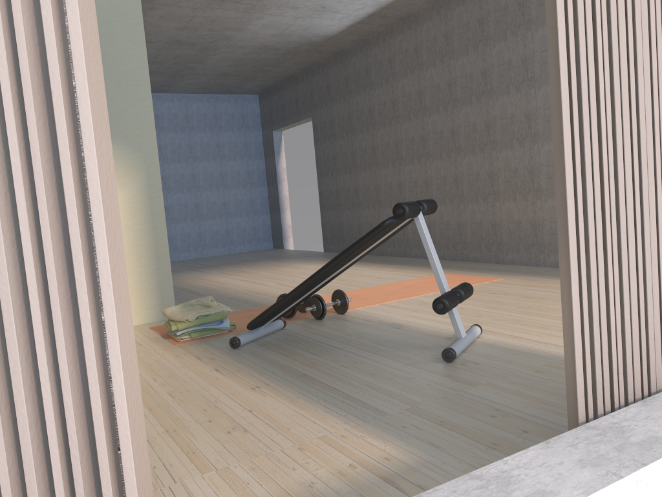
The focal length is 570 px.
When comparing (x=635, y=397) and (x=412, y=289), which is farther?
(x=412, y=289)

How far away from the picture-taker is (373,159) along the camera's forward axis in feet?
24.4

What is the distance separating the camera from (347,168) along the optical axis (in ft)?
26.2

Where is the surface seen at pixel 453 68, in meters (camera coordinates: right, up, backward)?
(1.28, 1.88, -5.98)

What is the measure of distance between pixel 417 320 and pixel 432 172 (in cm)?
322

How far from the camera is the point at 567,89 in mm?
1211

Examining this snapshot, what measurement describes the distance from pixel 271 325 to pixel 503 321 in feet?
4.54

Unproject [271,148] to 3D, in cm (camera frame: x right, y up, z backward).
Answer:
(-105, 175, -1006)

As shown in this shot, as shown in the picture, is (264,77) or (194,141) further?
(194,141)

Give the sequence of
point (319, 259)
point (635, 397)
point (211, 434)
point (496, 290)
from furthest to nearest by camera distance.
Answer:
point (319, 259) → point (496, 290) → point (211, 434) → point (635, 397)

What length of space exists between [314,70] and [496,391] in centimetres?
705

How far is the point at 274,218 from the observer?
1029 centimetres

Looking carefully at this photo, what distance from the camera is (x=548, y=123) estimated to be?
506 cm

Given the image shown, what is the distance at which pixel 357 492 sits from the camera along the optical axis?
1.55m

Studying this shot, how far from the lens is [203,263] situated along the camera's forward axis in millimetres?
8668

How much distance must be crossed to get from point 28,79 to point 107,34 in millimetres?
3789

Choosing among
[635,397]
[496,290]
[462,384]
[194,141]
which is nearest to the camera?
[635,397]

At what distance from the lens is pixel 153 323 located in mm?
4209

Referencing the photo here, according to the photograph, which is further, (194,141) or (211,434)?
(194,141)

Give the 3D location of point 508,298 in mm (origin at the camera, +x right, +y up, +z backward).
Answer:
(1240, -346, -4005)

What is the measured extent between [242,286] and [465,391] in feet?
12.6

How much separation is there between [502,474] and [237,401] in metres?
1.50

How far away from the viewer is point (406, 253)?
23.2 ft
